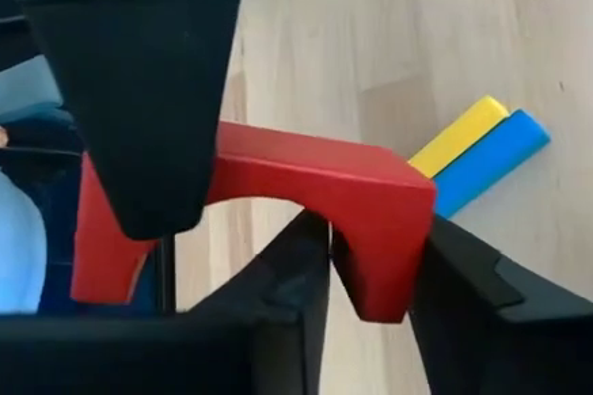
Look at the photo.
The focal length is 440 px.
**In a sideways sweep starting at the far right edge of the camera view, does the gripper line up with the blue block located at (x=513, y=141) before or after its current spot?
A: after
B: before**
B

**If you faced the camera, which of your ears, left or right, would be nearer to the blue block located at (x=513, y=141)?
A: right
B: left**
B

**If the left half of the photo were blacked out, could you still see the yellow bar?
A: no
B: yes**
B

